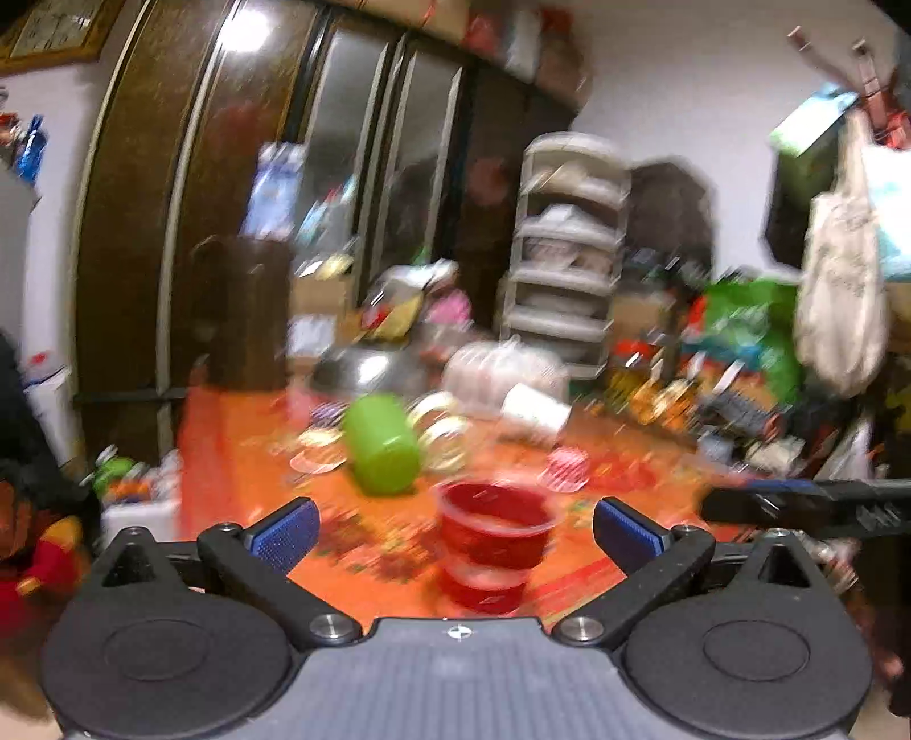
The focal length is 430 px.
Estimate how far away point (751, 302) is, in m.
0.967
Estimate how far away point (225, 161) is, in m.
0.962
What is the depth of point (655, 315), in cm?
111.7
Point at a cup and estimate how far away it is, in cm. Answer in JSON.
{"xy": [517, 512], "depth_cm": 26.2}
